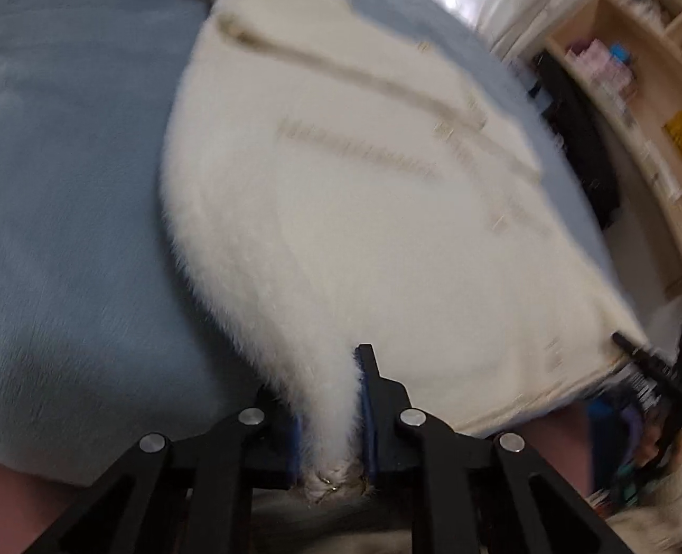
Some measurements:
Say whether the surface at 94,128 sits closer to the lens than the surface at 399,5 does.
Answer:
yes
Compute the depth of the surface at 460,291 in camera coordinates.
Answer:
about 206 mm
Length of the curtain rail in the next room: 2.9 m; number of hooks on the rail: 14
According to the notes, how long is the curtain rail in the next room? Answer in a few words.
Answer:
2.9 m long
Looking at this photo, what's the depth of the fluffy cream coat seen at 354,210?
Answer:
about 191 mm
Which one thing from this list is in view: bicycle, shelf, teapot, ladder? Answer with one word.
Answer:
Shelf
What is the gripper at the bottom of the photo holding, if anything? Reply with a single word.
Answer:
Garment
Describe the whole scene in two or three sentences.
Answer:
A fluffy cream garment is spread over a blue-grey, cloth-covered surface, and a black gripper is holding its near edge. Another black tool or gripper is at the garment's right-hand corner. A light wooden shelf with assorted items is in the upper right, and the picture is somewhat blurry.
